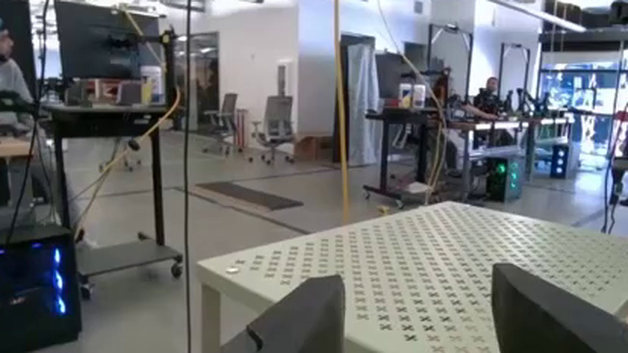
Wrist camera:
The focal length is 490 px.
What depth does the camera see the spot at pixel (85,282) at? A rough figure will do.
approximately 2.5 m
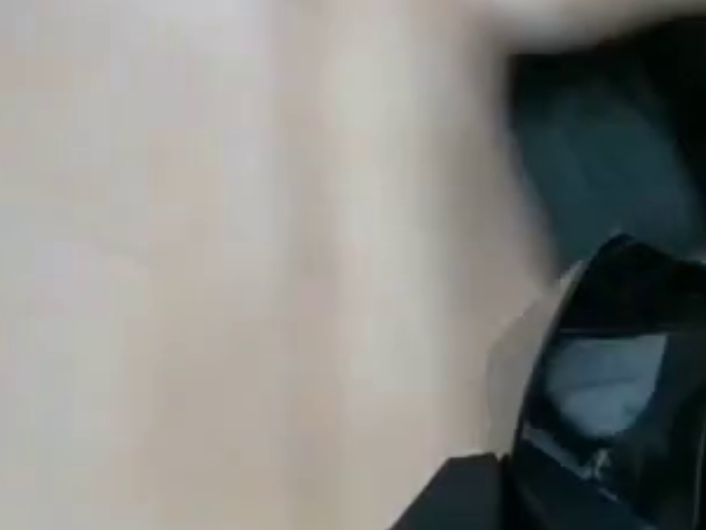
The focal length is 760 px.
What depth does the camera see the spot at pixel (177,505) at? A rough figure will do.
approximately 0.2 m
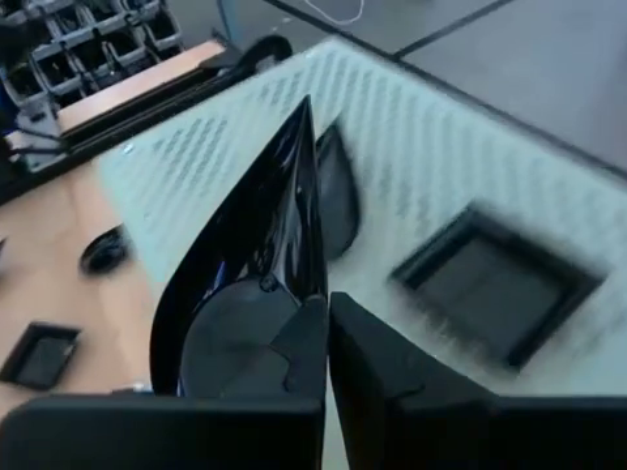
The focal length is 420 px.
What depth does the camera see the spot at pixel (195,129) at? A rough figure will do.
approximately 0.3 m
